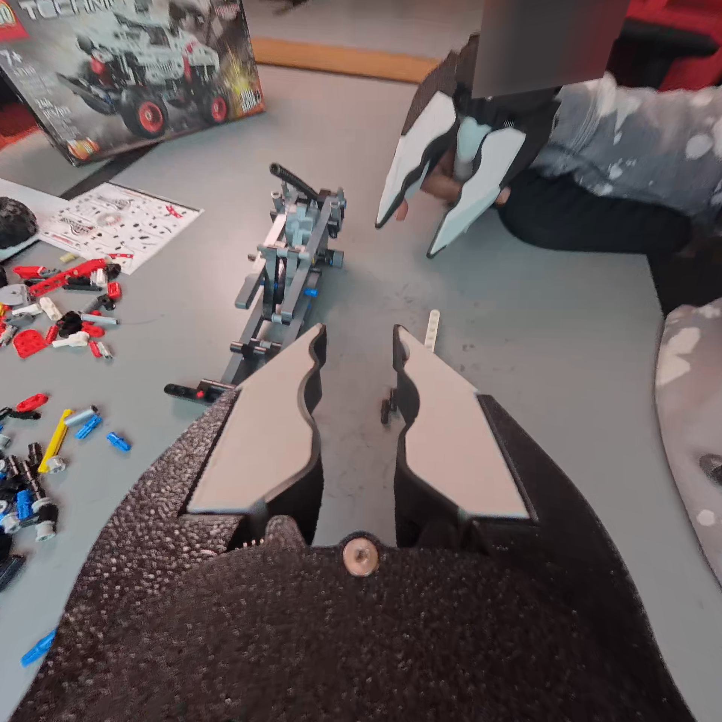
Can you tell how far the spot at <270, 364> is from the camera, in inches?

4 in

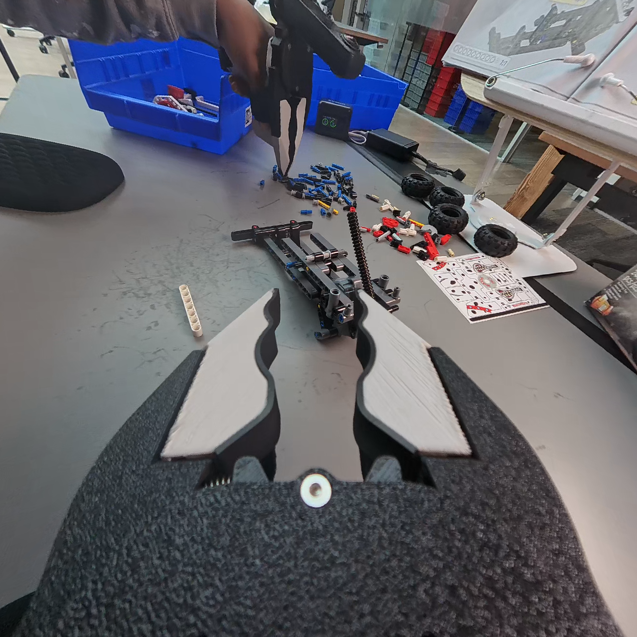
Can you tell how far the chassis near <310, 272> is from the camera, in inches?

9 in

